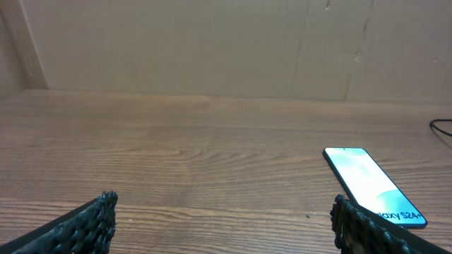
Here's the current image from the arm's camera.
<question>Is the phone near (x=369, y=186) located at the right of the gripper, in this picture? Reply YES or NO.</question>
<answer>YES</answer>
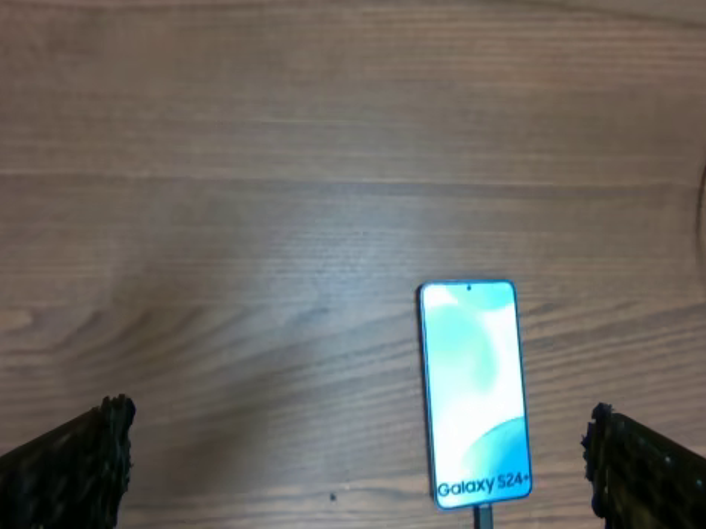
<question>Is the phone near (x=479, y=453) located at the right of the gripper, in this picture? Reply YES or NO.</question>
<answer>YES</answer>
